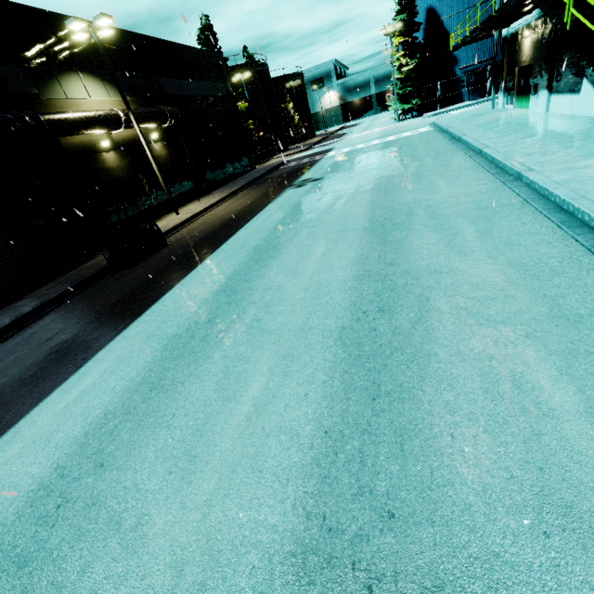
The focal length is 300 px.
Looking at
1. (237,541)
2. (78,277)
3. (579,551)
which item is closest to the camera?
(579,551)

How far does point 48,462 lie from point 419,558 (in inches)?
197

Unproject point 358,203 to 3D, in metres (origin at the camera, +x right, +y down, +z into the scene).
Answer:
(2.42, -3.65, 11.63)

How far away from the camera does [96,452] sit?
4246 mm

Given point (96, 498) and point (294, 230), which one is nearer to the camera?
point (96, 498)

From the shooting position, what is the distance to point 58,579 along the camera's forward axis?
2.95 meters

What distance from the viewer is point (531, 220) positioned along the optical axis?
674cm

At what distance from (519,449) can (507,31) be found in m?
29.2

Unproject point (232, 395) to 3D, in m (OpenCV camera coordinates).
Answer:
(-0.98, 1.50, 4.49)

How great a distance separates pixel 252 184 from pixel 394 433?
2472 centimetres

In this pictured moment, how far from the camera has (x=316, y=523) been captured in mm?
2779

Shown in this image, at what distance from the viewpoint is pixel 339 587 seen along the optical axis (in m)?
2.37

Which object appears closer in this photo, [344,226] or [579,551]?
[579,551]

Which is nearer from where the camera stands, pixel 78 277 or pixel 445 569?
pixel 445 569

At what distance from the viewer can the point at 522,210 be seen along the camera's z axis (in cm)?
732

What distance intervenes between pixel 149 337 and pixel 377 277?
5259 millimetres

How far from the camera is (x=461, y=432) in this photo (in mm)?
3146

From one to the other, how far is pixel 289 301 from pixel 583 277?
5050mm

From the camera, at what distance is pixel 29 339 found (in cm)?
860

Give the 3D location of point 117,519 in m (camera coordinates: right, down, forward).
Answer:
(-2.01, 2.49, 3.32)

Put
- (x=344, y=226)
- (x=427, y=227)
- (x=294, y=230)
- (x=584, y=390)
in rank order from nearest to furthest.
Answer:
(x=584, y=390), (x=427, y=227), (x=344, y=226), (x=294, y=230)

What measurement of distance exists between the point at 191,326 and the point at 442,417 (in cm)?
528

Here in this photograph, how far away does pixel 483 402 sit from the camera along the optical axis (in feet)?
11.0
